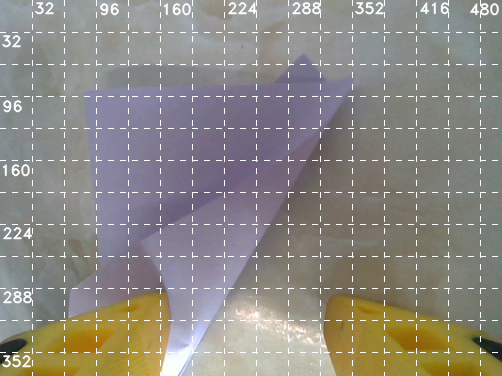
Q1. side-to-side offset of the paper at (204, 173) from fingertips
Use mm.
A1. 16 left

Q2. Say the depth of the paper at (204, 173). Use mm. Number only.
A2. 104

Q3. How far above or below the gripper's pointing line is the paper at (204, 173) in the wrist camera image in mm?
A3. 32 up

